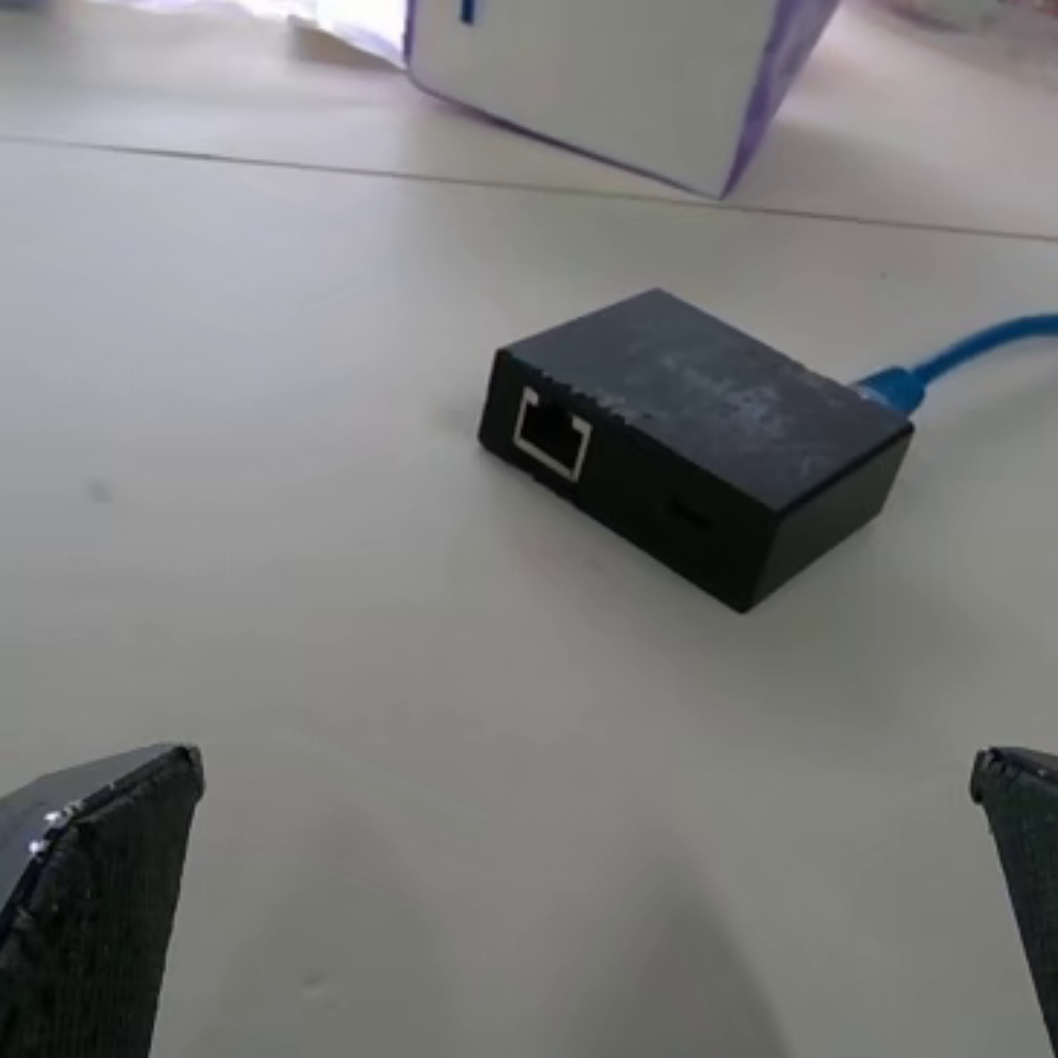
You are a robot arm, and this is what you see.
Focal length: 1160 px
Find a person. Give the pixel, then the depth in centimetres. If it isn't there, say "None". None
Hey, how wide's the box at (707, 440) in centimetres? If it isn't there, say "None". Around 6.2 cm.
